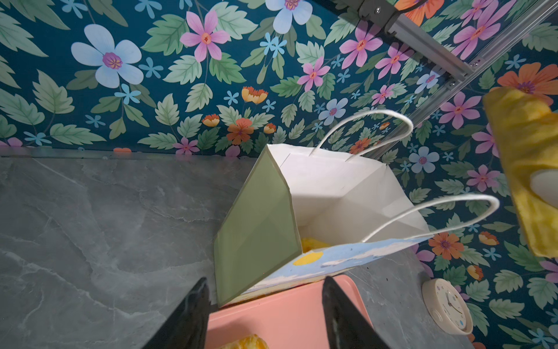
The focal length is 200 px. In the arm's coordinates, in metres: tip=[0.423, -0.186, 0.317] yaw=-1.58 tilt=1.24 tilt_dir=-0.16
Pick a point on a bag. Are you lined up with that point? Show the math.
Bag: pixel (330, 197)
Where the gripper would land if it went straight down: (184, 344)
Error right in the picture ~ 0.183 m
Error up in the picture ~ 0.188 m
Picture right, in the arm's axes = (cos(yaw), sin(yaw)) = (cos(-1.58), sin(-1.58)) = (-0.009, -1.000)
Picture up, in the arm's axes = (-sin(yaw), cos(yaw)) = (1.000, -0.009)
Move = error right * picture right + error up * picture up = 0.183 * (-0.009, -1.000) + 0.188 * (1.000, -0.009) = (0.186, -0.185) m
Target = tip + move = (0.423, -0.186) + (0.186, -0.185) = (0.609, -0.371) m
Length of the move = sqrt(0.186**2 + (-0.185)**2) = 0.262 m
Lined up (within 0.02 m)? 0.262 >= 0.02, so no
